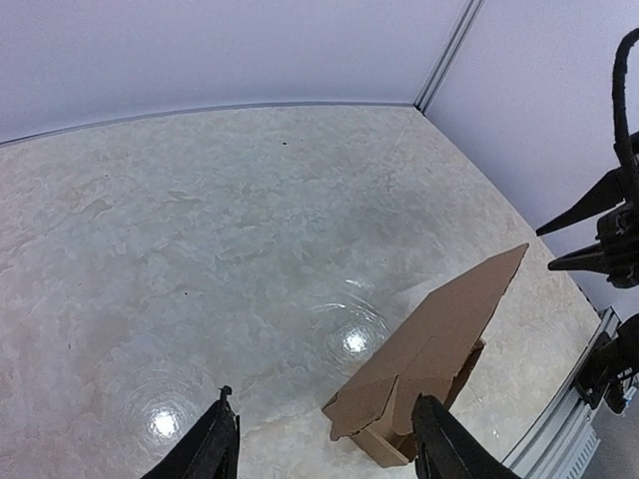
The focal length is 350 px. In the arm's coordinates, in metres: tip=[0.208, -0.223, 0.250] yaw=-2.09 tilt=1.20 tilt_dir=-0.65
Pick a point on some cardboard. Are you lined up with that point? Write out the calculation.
Cardboard: pixel (429, 356)
Spot straight below the gripper: (240, 468)
Error right in the picture ≈ 0.101 m
Error up in the picture ≈ 0.063 m
Picture right, in the arm's axes = (cos(yaw), sin(yaw)) = (cos(-2.09), sin(-2.09)) = (-0.496, -0.868)
Picture up, in the arm's axes = (-sin(yaw), cos(yaw)) = (0.868, -0.496)
Move = error right · picture right + error up · picture up = 0.101 · (-0.496, -0.868) + 0.063 · (0.868, -0.496) = (0.005, -0.119) m
Goal = tip + move = (0.208, -0.223) + (0.005, -0.119) = (0.213, -0.342) m
Length of the move = √(0.005² + (-0.119)²) = 0.119 m
Lined up (within 0.02 m)? 0.119 ≥ 0.02, so no
